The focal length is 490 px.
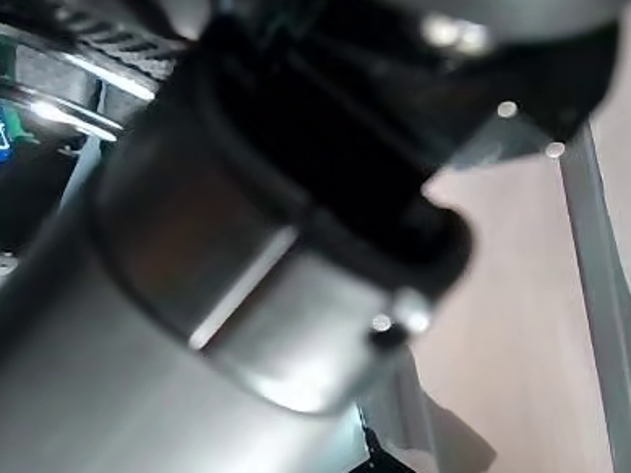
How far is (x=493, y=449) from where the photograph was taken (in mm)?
1036

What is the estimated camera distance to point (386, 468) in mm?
893

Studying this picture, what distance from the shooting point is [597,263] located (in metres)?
0.795

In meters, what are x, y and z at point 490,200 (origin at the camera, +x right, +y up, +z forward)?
(0.294, 0.060, 0.900)

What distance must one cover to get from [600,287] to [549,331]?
0.122 meters

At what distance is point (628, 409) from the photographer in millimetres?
811

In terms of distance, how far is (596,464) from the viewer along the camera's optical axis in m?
0.877

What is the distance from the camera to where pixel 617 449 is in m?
0.841

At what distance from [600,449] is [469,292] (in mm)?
325

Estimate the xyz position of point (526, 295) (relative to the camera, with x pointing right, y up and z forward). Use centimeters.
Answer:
(35.5, -10.4, 89.7)

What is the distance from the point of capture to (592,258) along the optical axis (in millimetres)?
797

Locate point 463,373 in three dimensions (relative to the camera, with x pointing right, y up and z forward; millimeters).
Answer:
(298, -284, 1047)

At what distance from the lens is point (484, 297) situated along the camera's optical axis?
3.148 feet

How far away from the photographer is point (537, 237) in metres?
0.855
